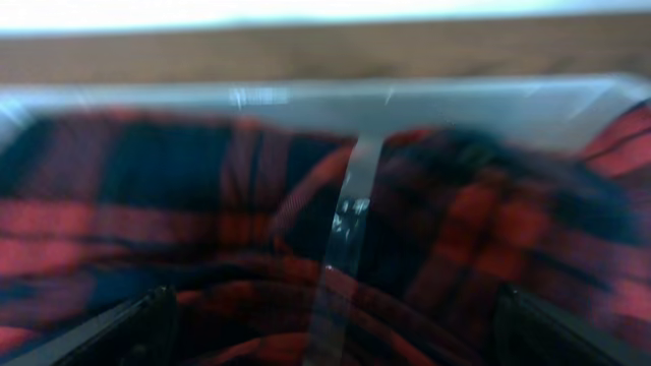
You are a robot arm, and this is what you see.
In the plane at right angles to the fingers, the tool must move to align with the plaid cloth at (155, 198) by 7.2 centimetres to the left and 0.5 centimetres up.
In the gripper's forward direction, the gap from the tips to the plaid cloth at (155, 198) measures 5.1 centimetres.
